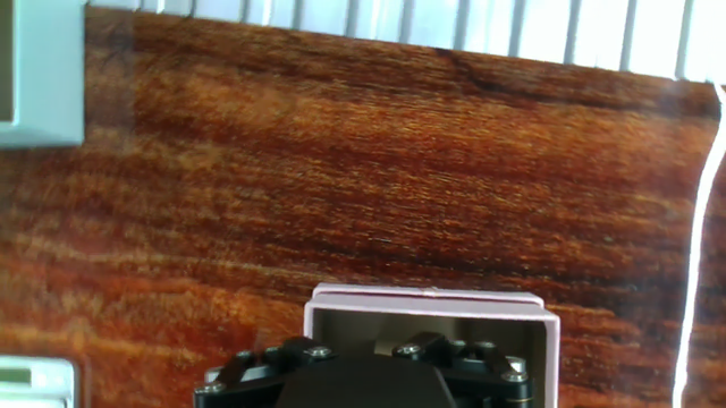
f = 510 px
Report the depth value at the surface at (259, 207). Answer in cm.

~38 centimetres

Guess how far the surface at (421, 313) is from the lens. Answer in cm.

~30 centimetres

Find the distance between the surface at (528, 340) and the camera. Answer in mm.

~346 millimetres

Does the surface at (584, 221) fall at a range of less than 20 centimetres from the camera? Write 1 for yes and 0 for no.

0

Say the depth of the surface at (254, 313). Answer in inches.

~15 inches

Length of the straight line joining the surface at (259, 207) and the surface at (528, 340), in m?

~0.21 metres

